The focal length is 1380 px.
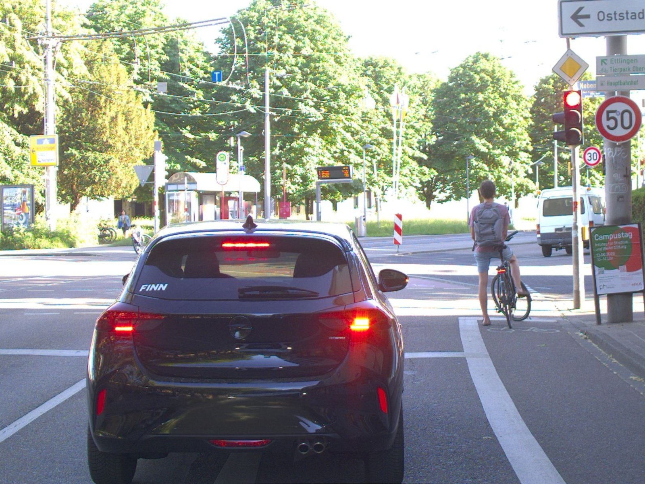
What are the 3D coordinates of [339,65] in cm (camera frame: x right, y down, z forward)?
(90, -947, 7471)

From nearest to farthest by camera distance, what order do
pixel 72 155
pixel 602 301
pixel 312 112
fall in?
pixel 602 301 → pixel 72 155 → pixel 312 112

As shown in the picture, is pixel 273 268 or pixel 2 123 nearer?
pixel 273 268

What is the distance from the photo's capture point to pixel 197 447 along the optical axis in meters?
6.91

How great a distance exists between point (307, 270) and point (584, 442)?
2763mm

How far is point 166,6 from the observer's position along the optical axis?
76.9 m

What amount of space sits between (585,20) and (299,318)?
37.4 ft

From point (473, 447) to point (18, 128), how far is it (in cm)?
5405

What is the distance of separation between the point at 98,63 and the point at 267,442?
56072 millimetres

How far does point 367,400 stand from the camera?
6.99 m

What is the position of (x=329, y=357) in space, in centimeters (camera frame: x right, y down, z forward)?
(3, 58, 699)

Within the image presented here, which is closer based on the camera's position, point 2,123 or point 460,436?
point 460,436

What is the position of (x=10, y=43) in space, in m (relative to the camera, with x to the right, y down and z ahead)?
(-13.12, -8.27, 58.13)

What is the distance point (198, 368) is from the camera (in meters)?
6.93

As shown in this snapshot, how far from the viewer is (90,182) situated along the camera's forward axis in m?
64.5

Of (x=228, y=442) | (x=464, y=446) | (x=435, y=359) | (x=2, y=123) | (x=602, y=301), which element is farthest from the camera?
(x=2, y=123)

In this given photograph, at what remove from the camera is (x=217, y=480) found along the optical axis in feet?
24.4

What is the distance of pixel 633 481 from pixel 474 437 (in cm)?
163

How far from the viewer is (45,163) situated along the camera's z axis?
5594 cm

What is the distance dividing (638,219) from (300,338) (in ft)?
107

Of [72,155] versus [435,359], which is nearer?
[435,359]

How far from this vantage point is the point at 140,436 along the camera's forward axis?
6963 millimetres

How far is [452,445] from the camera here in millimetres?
8958
